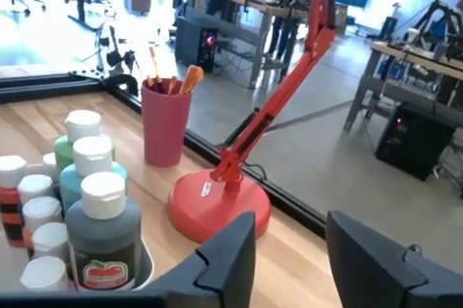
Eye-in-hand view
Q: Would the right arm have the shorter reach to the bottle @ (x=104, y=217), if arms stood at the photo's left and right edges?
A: No.
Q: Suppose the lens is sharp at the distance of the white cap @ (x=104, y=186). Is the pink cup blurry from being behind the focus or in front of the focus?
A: Behind the focus.
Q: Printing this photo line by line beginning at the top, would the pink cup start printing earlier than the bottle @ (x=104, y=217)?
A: Yes.
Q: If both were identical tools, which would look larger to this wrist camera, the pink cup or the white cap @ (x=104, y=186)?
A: The white cap.
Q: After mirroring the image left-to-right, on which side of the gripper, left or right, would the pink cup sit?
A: Right.
